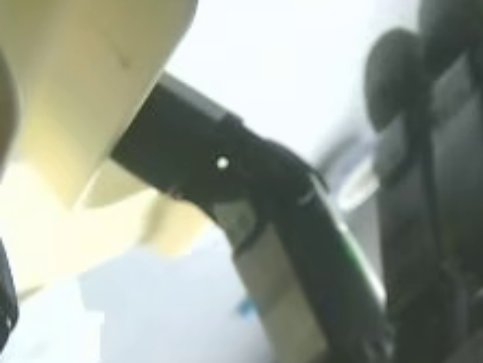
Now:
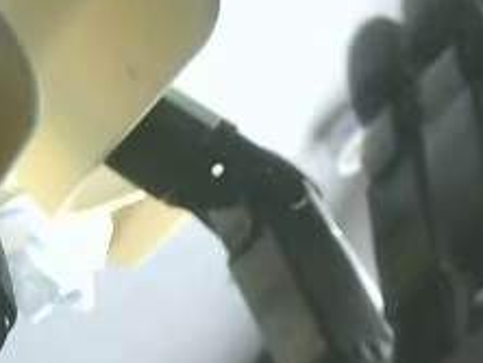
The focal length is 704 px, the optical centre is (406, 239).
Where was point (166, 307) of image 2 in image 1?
[174, 338]
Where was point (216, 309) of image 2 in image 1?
[225, 336]
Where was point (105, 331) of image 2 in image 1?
out of view
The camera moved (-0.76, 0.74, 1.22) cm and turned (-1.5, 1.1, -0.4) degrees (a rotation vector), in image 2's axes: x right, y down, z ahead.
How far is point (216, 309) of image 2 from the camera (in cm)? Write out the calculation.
Same point in image 1: (225, 336)
Lens distortion: small
Without the rotation = (225, 336) rotated by (1.5, -1.1, 0.4) degrees = (211, 316)
Shift in y = 316 − 309 = 7 px, too small to triangulate
Estimated depth ≈ 43.9 cm
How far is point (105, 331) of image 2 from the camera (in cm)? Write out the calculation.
Same point in image 1: out of view, so can't triangulate
Estimated depth ≈ 33.4 cm
